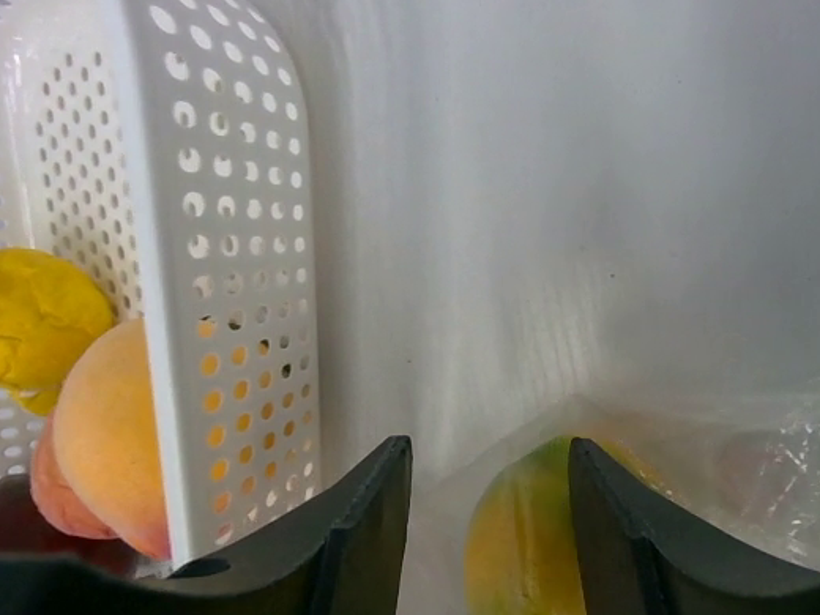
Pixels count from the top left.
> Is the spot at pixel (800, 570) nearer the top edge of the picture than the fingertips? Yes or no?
No
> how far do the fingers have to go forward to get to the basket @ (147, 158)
Approximately 51 mm
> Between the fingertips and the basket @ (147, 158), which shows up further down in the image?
The fingertips
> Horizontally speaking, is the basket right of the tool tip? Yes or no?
No
